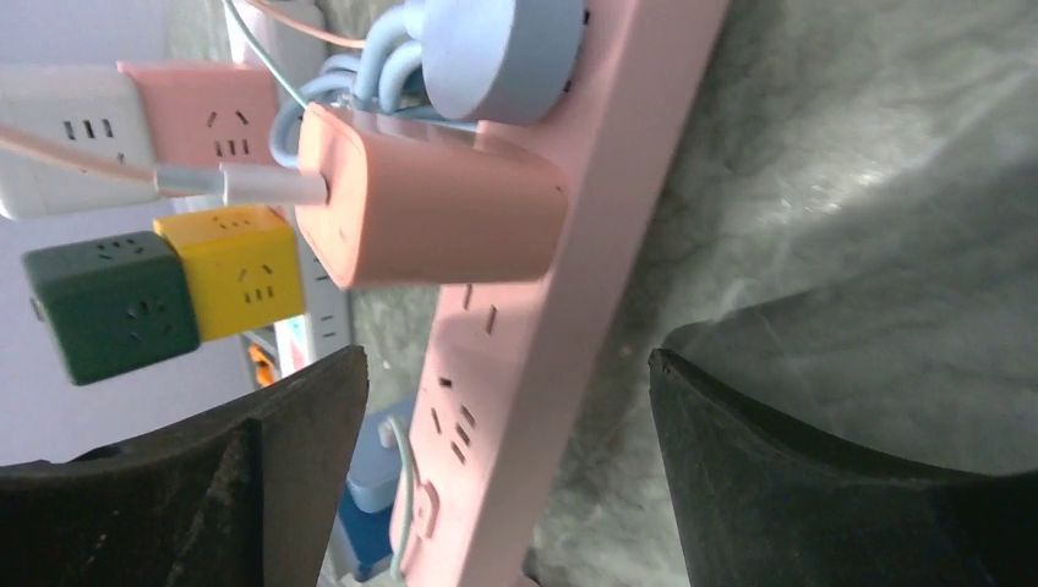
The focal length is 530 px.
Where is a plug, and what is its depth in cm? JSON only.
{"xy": [105, 281], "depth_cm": 24.6}
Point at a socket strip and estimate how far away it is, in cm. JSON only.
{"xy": [517, 336], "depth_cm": 12.4}
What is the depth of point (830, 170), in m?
0.107
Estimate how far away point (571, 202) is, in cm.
10.9
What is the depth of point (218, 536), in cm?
7.8
